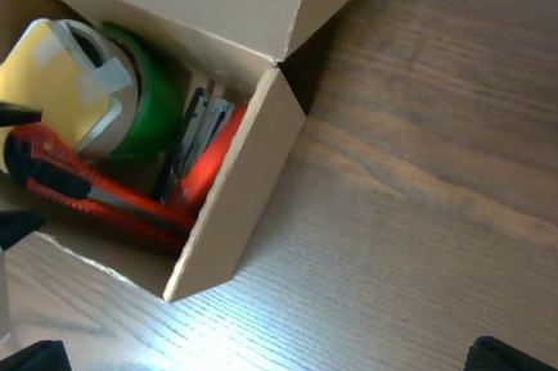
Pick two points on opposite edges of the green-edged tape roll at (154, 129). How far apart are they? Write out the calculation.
Physical size: about 7.9 cm
Edges: (141, 44), (149, 158)
Apparent size = sqrt((149 - 141)^2 + (158 - 44)^2) = 114 px
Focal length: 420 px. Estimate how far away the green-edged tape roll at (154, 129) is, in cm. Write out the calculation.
Depth = focal length * physical size / apparent size = 420 * 7.9 / 114 = 29.1 cm
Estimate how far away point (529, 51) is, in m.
0.266
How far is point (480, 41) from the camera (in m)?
0.273
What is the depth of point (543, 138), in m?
0.263
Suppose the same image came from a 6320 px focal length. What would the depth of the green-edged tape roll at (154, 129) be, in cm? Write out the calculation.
Depth = focal length * physical size / apparent size = 6320 * 7.9 / 114 = 438.0 cm
